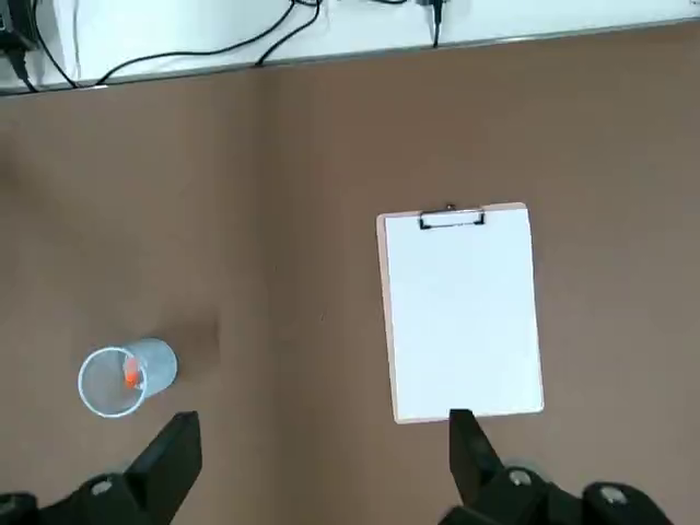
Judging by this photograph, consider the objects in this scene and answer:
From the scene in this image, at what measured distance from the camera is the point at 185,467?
0.128m

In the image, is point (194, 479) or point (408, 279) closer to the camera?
point (194, 479)

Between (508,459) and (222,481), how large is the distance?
42.3cm

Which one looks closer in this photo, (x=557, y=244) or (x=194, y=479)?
(x=194, y=479)

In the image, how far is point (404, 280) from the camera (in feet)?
2.056

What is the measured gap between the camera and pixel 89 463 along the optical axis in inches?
24.75

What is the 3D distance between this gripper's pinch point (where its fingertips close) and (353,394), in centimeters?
48.9

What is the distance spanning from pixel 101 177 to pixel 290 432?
478mm

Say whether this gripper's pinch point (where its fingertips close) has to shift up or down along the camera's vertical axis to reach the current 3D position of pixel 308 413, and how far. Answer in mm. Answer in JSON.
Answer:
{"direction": "down", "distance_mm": 167}

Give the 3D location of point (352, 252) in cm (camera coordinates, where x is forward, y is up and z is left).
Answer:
(63.0, 1.8, -0.2)

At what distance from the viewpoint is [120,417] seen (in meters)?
0.630

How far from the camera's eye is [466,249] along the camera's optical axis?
24.64 inches

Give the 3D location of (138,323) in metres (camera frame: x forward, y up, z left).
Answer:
(0.632, -0.088, 0.320)

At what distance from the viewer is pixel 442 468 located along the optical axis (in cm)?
62.0

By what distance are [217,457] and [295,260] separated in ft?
1.035

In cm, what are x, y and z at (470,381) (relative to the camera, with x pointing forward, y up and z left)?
(62.2, -17.2, -17.6)

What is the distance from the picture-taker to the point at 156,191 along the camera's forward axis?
2.088 feet

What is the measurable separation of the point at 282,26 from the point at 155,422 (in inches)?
24.73

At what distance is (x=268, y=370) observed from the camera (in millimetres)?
628

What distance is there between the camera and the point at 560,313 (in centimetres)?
62.3

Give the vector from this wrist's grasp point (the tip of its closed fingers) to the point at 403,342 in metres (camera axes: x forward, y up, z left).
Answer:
(0.469, -0.061, -0.085)

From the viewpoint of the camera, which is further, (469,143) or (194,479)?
(469,143)

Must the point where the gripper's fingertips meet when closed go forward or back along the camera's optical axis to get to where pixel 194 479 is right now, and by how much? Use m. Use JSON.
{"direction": "back", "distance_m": 0.023}

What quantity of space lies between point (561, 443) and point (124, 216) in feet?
2.411

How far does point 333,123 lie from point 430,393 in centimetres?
42.7
